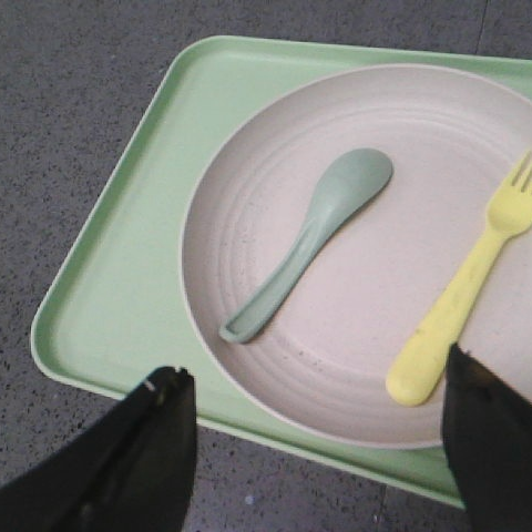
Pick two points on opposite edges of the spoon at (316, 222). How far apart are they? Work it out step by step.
Real size ~ 14.5 cm
Edges: (219, 335), (378, 151)
Size in the image = sqrt((378 - 219)**2 + (335 - 151)**2) = 243 px
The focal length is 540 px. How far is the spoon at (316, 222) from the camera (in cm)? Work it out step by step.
Depth = focal length * real size / size in the image = 540 * 14.5 / 243 = 32.2 cm
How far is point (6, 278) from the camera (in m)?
0.355
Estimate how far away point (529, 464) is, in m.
0.075
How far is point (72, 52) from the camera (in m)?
0.454
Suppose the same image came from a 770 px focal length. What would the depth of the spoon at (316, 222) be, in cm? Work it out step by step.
Depth = focal length * real size / size in the image = 770 * 14.5 / 243 = 45.9 cm
